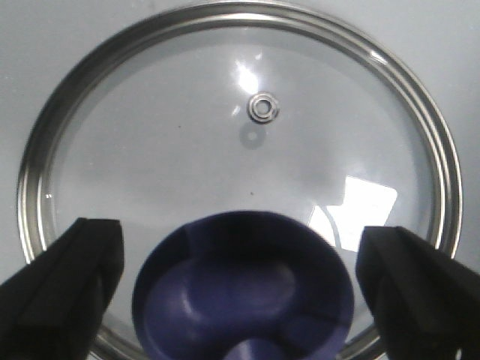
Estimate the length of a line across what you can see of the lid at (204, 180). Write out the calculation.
Actual span ~ 17.0 cm
Edges: (19, 181), (459, 179)
Span in the image = sqrt((459 - 19)**2 + (181 - 179)**2) = 440 px
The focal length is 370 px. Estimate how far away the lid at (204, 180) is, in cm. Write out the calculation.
Depth = focal length * actual span / span in the image = 370 * 17.0 / 440 = 14.3 cm
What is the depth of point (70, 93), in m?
0.14
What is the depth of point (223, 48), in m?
0.14
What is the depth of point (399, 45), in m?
0.14
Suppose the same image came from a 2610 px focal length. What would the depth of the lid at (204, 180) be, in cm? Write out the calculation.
Depth = focal length * actual span / span in the image = 2610 * 17.0 / 440 = 100.8 cm
